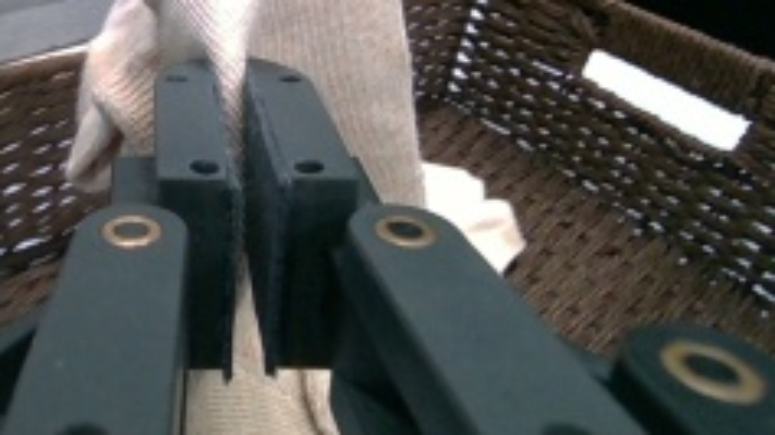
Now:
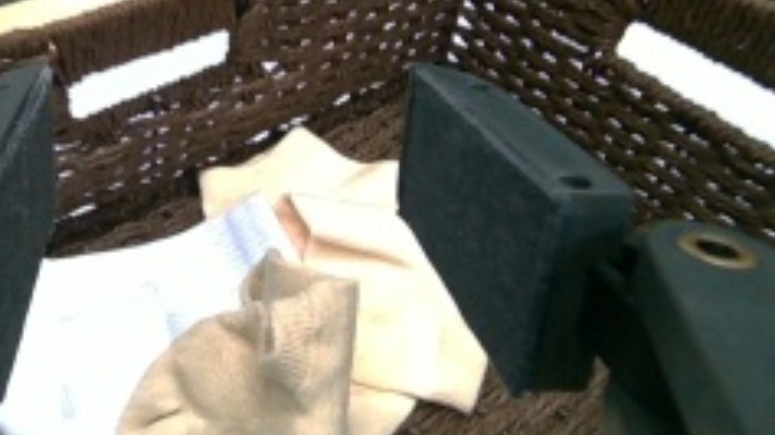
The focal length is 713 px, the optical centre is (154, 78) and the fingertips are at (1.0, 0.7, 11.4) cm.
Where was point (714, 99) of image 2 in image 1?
[656, 106]
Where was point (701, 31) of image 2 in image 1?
[643, 54]
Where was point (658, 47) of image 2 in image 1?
[614, 68]
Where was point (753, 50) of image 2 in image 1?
[681, 66]
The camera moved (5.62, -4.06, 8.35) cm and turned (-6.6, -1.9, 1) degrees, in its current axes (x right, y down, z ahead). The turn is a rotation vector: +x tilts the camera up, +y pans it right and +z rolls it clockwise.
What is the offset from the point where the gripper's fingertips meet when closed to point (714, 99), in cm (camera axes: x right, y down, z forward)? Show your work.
Match in image 1: (656, 106)
Lens distortion: small
Corrected for the turn = (656, 106) rotated by (6.6, 1.9, -1) degrees = (693, 14)
Disparity in y = 14 - 99 = -85 px
Pixels from centre = 14 - 78 = -64 px
Depth = (focal length * move down - pixels from centre * move ahead) / disparity = (713 * (-4.06) - (-64) * 8.35) / (-85) = (-2894.78 - (-534.4)) / (-85) = -2360.38 / (-85) = 27.8 cm
Right of the camera ≈ 22.1 cm
Down from the camera ≈ 0.8 cm
From the fingertips = (right, down, depth) - fingertips = (22.1, 0.8, 27.8) - (1.0, 0.7, 11.4) = (21.1, 0.1, 16.4) cm
If I closed now, would that point be between the fingertips? no
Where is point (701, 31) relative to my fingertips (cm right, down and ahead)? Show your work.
Match in image 1: (643, 54)
Lens distortion: small
Corrected for the turn = (643, 54) rotated by (6.6, 1.9, -1) degrees = (683, -40)
Disparity in y = -40 - 31 = -71 px
Pixels from centre = -40 - 78 = -118 px
Depth = (focal length * move down - pixels from centre * move ahead) / disparity = (713 * (-4.06) - (-118) * 8.35) / (-71) = (-2894.78 - (-985.3)) / (-71) = -1909.48 / (-71) = 26.9 cm
Right of the camera ≈ 20.9 cm
Down from the camera ≈ -1.8 cm
From the fingertips = (right, down, depth) - fingertips = (20.9, -1.8, 26.9) - (1.0, 0.7, 11.4) = (19.9, -2.5, 15.5) cm
If I closed now, would that point be between the fingertips? no
